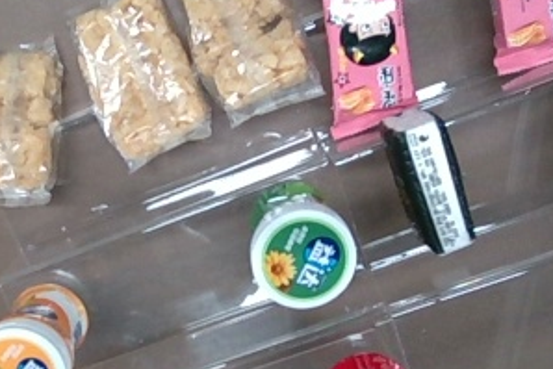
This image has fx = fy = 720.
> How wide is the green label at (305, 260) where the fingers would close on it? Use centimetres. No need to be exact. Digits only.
4
